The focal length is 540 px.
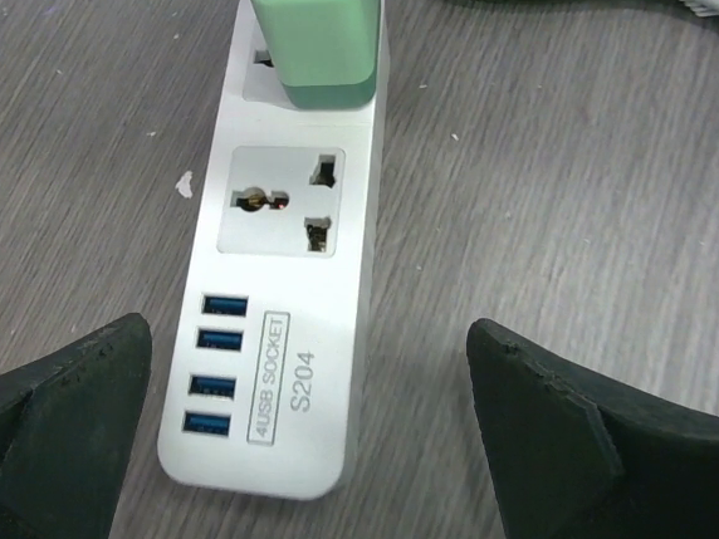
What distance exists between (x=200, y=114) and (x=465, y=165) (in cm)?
10.0

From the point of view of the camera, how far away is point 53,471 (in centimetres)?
9.0

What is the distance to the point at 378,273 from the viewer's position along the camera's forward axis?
17.6cm

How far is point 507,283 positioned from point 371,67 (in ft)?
0.253

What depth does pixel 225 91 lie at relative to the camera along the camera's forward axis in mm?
167

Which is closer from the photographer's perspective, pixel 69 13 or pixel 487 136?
pixel 487 136

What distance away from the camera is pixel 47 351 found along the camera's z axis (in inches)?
6.98

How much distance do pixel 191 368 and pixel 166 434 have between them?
0.018 metres

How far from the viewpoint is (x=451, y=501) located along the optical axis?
15.4cm

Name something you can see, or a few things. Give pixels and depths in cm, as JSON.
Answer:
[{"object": "white socket strip", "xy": [287, 338], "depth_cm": 14.1}, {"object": "plug", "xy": [314, 24], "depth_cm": 12.6}]

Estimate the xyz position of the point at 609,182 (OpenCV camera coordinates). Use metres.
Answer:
(0.079, -0.028, 0.179)

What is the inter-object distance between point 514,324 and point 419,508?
60 mm

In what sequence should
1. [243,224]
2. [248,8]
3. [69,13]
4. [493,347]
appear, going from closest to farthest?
1. [493,347]
2. [243,224]
3. [248,8]
4. [69,13]

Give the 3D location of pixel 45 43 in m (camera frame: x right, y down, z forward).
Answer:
(-0.133, -0.096, 0.219)

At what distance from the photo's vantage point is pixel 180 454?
134 millimetres

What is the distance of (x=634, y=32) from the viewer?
0.196 m

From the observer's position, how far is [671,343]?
0.535ft

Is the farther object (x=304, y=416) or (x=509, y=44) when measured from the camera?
(x=509, y=44)
